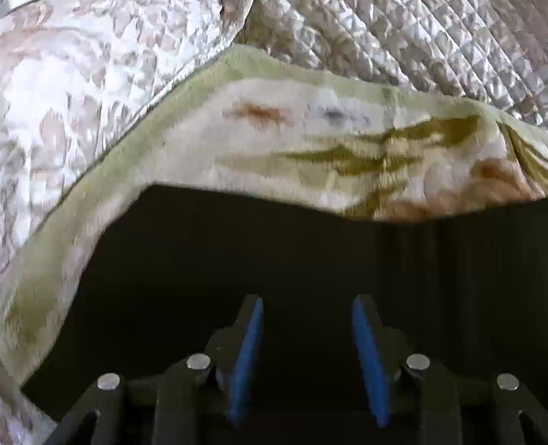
How far off is the point at (483, 183) from whoever took this picture?
(A) 31.6 inches
(B) 8.7 inches
(C) 16.6 inches
(B) 8.7 inches
Which has the larger distance to the camera, the point at (489, 167) or the point at (453, 101)?
(A) the point at (453, 101)
(B) the point at (489, 167)
(A) the point at (453, 101)
whats closer to the camera the point at (90, 94) or the point at (194, 73)
(A) the point at (194, 73)
(B) the point at (90, 94)
(B) the point at (90, 94)
Quick one: the point at (418, 43) or the point at (192, 216), which is farther out from the camera?
(A) the point at (192, 216)
(B) the point at (418, 43)
(B) the point at (418, 43)
Between the point at (453, 101) and the point at (483, 183), what's the distance?
(A) 7.5 inches
(B) 14.2 inches
(A) 7.5 inches
If you measured straight from the point at (194, 73) to the point at (90, 94) with a ruler, what would you get?
(A) 4.0 inches
(B) 6.0 inches
(B) 6.0 inches
What's the as-the-crow-flies distance from the point at (418, 43) to the point at (489, 167)?
(A) 18.8 inches
(B) 37.9 inches
(C) 9.4 inches
(C) 9.4 inches
